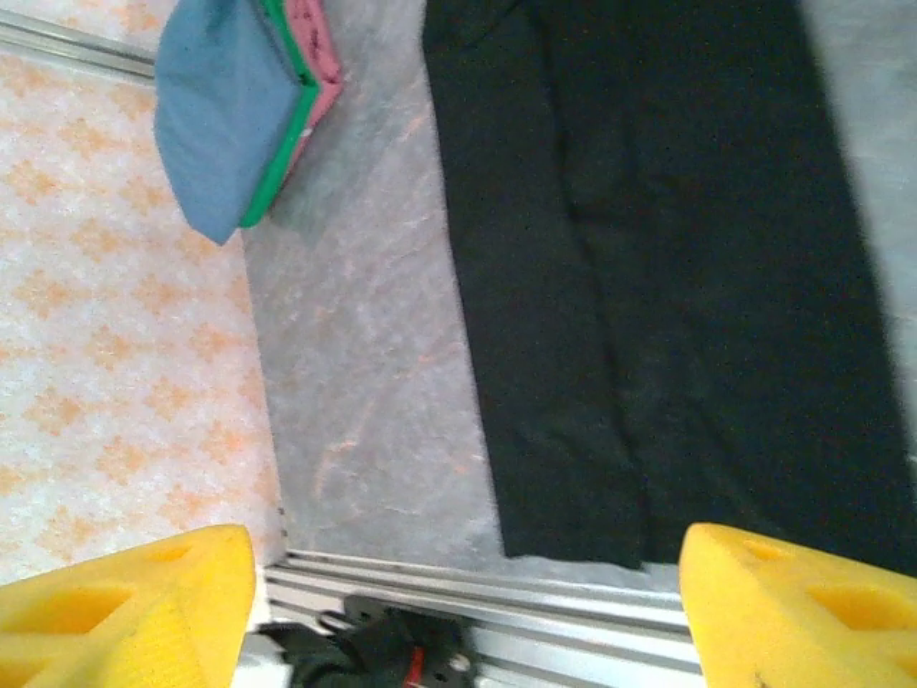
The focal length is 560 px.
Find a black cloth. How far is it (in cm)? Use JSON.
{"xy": [666, 287], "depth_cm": 33.1}
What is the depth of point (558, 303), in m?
0.387
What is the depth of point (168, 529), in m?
0.695
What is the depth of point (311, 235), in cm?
61.9
